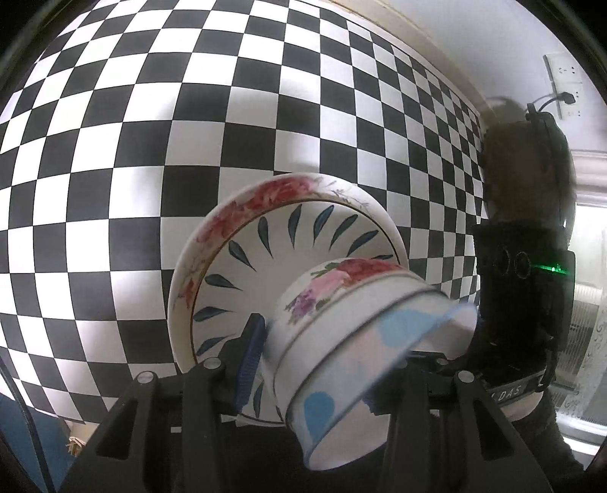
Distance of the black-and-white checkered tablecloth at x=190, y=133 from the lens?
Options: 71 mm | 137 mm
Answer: 137 mm
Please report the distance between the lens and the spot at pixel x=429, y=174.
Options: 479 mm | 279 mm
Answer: 279 mm
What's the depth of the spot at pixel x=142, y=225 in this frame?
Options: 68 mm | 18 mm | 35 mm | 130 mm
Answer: 130 mm
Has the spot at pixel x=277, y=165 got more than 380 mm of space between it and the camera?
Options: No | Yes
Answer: No
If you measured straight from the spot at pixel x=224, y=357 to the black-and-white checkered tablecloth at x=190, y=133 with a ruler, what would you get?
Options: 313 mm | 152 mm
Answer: 152 mm
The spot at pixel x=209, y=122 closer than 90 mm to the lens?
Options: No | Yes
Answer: No
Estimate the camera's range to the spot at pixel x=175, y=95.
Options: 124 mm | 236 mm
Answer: 124 mm
